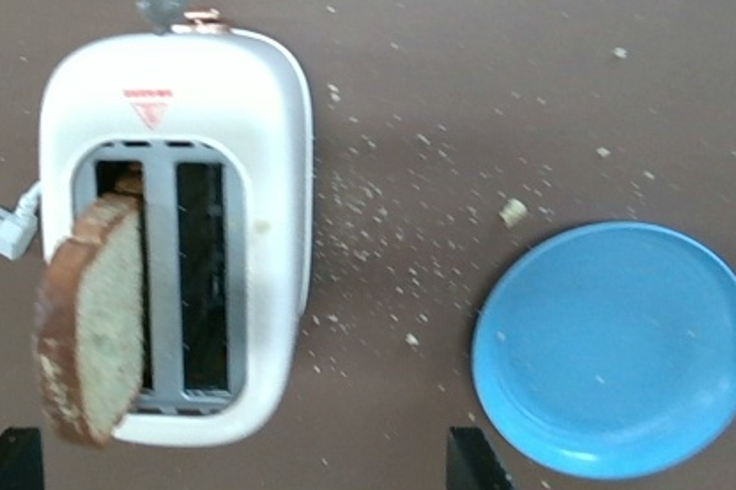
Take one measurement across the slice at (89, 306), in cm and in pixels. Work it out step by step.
True size ≈ 10.9 cm
Opposite edges: (86, 442), (92, 204)
Size in pixels = √((92 - 86)² + (442 - 204)²) = 238 px
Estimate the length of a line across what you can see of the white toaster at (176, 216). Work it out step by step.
True size ≈ 22.4 cm
Opposite edges: (176, 27), (176, 444)
Size in pixels = 444 - 27 = 417 px
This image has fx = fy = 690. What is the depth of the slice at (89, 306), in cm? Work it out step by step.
Distance from the camera = focal length · true size / size in pixels = 690 · 10.9 / 238 = 31.6 cm
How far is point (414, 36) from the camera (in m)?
0.477
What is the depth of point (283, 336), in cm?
36.5
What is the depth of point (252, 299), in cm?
35.2
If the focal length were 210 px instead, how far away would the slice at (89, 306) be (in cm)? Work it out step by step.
Distance from the camera = focal length · true size / size in pixels = 210 · 10.9 / 238 = 9.6 cm
